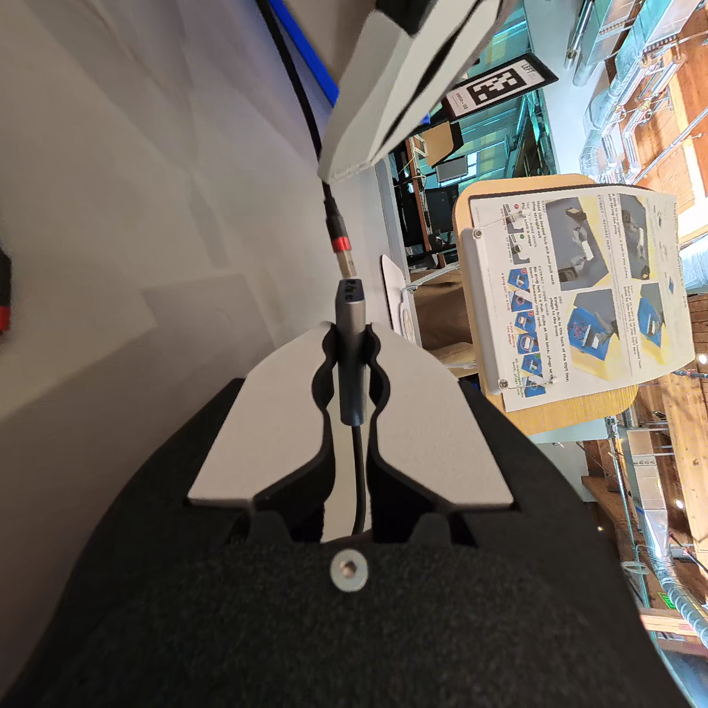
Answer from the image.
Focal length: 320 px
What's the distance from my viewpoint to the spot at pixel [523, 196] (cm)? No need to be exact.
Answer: 43 centimetres
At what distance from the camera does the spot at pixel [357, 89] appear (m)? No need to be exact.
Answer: 0.11 metres
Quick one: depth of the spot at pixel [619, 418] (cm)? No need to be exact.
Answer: 466 centimetres
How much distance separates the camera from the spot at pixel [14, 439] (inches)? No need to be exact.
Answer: 3 inches
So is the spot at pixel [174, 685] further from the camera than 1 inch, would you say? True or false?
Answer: true
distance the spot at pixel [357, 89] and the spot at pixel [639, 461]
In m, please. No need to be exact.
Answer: 5.92 metres
